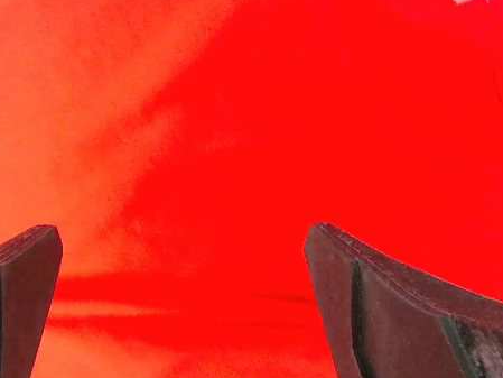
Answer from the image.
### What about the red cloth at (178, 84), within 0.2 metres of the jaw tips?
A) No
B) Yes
B)

